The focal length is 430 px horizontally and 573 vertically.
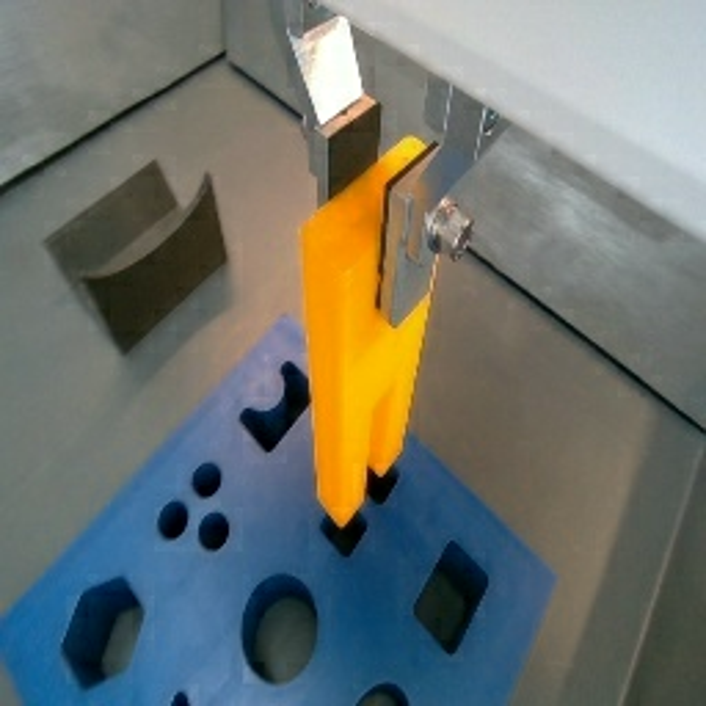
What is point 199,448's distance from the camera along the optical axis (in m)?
0.284

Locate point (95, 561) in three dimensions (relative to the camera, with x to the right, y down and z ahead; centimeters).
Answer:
(-14.7, 9.0, 25.1)

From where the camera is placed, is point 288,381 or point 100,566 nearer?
point 100,566

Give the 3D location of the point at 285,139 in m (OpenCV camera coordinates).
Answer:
(-0.070, -0.191, 0.506)

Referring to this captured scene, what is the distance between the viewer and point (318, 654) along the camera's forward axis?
9.19 inches

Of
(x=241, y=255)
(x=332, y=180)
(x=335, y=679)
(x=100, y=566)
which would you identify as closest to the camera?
(x=332, y=180)

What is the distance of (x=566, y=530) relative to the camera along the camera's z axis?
31.6cm

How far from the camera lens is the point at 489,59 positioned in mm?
70

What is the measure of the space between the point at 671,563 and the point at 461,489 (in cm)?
16.6

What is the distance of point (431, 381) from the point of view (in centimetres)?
36.8

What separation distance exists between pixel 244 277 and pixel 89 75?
0.281 meters

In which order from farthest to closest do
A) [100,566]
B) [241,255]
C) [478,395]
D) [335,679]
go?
[241,255] > [478,395] > [100,566] > [335,679]

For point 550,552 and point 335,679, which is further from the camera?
point 550,552

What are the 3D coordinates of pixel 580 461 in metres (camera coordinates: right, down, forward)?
(0.187, 0.063, 0.339)

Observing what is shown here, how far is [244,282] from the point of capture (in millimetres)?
412

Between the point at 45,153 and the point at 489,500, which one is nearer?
the point at 489,500

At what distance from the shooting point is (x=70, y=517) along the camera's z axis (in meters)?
0.311

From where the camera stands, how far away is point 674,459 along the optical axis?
34.2 centimetres

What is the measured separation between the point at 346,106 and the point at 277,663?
0.827ft

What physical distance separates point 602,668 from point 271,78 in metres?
0.548

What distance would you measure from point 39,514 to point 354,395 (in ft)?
0.925

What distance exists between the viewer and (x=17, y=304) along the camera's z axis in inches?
15.52

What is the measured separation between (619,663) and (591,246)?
0.817ft
